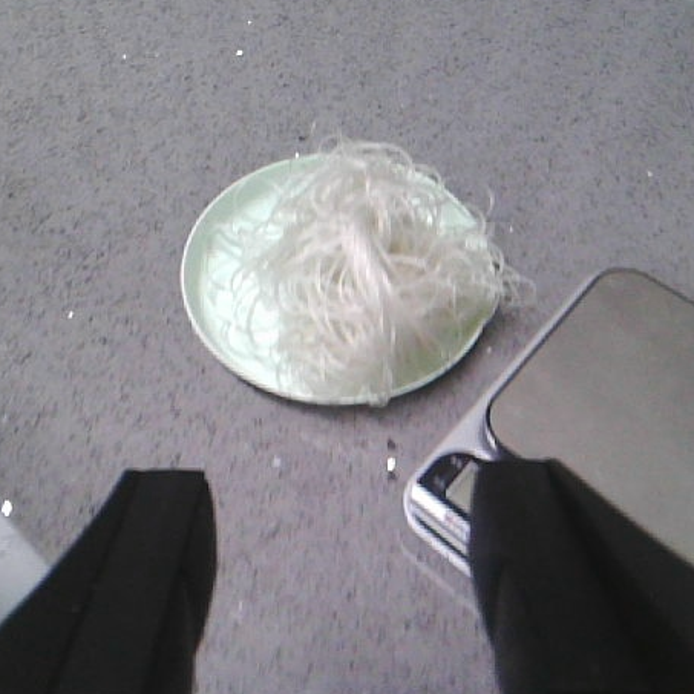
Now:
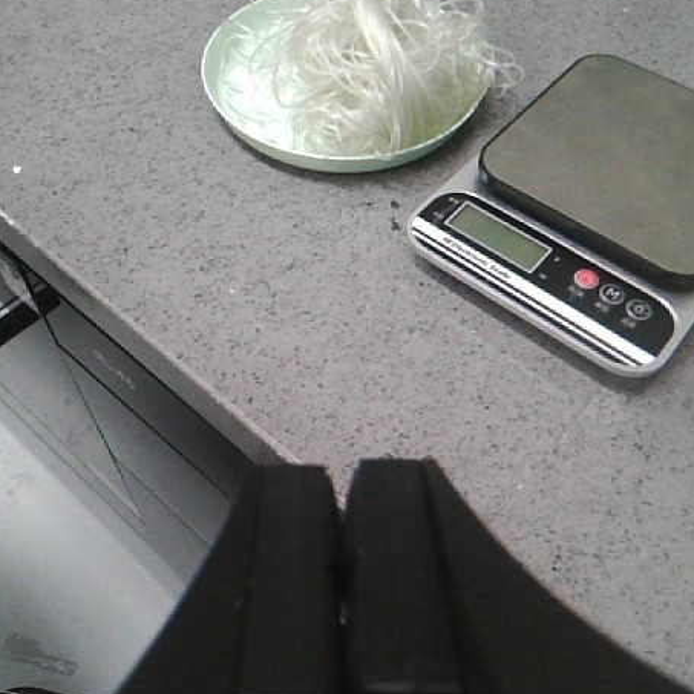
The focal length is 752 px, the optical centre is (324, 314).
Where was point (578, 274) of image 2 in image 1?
hidden
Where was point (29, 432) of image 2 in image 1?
hidden
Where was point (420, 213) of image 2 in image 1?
[418, 479]
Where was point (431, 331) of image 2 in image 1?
[429, 626]
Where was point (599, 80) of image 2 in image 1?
[620, 304]
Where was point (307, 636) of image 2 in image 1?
on the gripper
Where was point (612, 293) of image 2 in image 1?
hidden
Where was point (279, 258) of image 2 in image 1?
[262, 521]
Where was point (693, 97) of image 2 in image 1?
out of view
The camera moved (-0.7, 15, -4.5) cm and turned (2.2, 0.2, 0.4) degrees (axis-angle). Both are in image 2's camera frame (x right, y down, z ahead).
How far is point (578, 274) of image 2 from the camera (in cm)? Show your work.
In image 1: hidden, so can't triangulate
Estimated depth ~ 38.6 cm
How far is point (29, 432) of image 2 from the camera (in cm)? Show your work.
In image 1: hidden, so can't triangulate
Estimated depth ~ 129.8 cm
